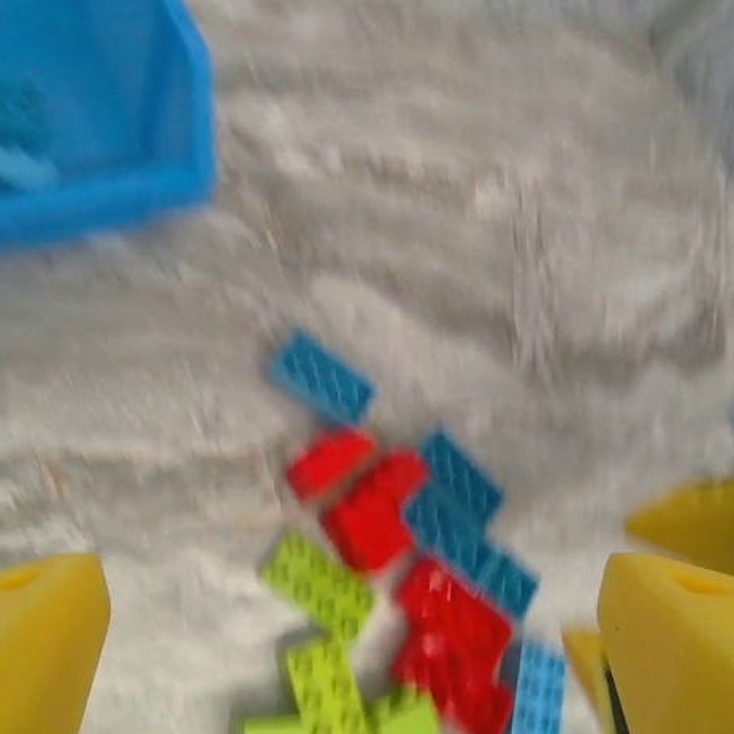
- Which way should the blue bin near (x=105, y=48) slide to get closer to the centre of the photo, right or left?
a) right b) left
- a) right
- If the photo were rotated a quarter turn clockwise, would the blue bin near (x=105, y=48) end up nearer the bottom or top?
a) bottom b) top
- b) top
